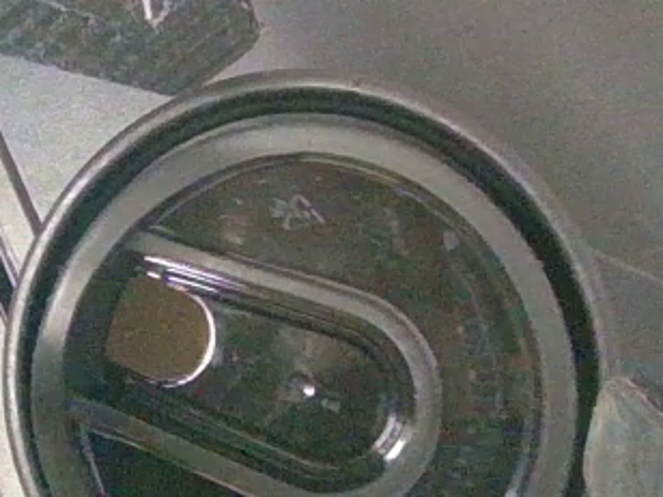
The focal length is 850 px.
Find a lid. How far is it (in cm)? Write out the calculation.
Position in the image: (298, 366)
Edge pixels: (9, 358), (592, 365)
Span in pixels = √((592 - 9)² + (365 - 358)²) = 583 px
Actual span ≈ 8.0 cm
Depth = focal length × actual span / span in pixels = 850 × 8.0 / 583 = 11.7 cm
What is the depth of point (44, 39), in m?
0.10
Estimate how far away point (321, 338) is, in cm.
11.3
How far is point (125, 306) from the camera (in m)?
0.12
